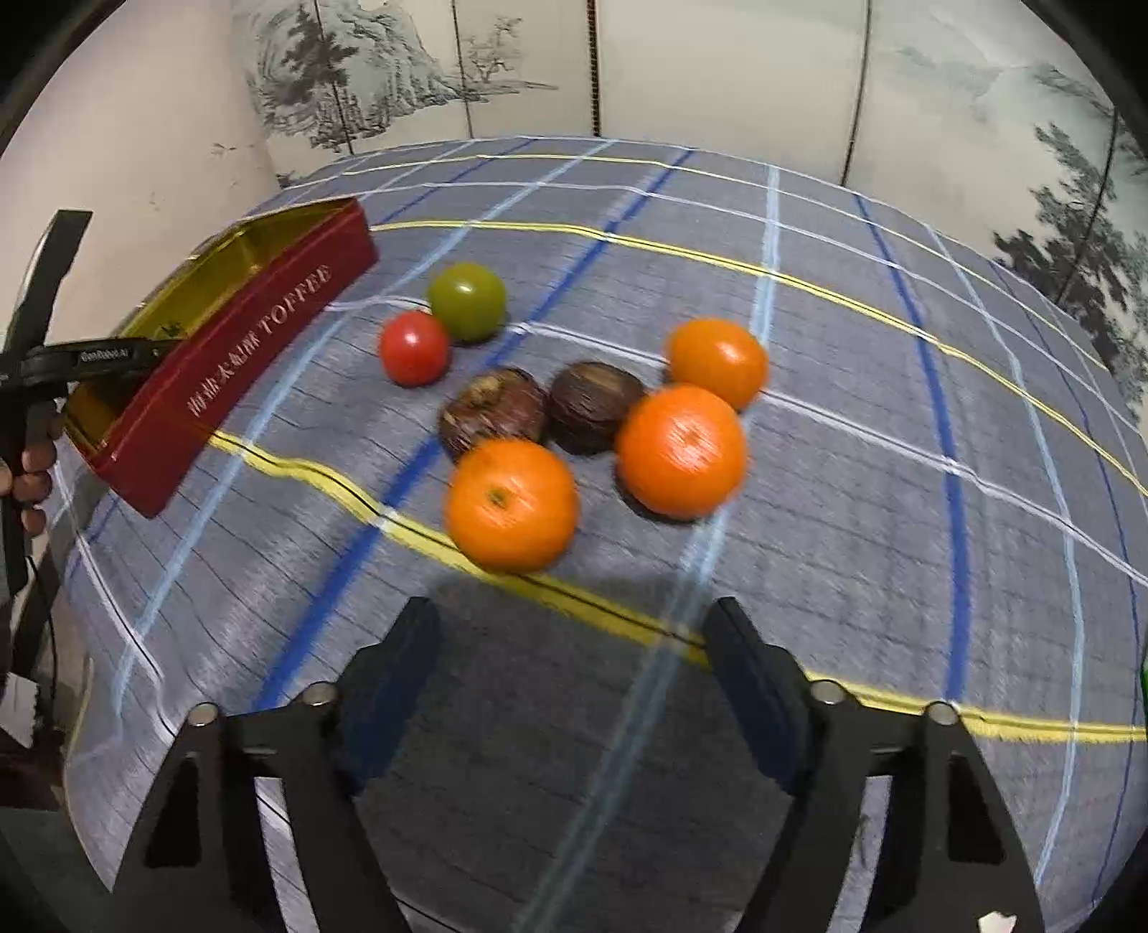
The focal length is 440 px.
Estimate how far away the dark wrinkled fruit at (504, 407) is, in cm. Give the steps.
Physical size ≈ 3.7 cm
Edge pixels: (439, 424), (545, 398)
Size in the image = √((545 − 439)² + (424 − 398)²) = 109 px
Distance from the camera = focal length × physical size / size in the image = 440 × 3.7 / 109 = 14.9 cm
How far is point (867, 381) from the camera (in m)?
0.173
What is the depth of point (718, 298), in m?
0.208
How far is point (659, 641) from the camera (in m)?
0.118
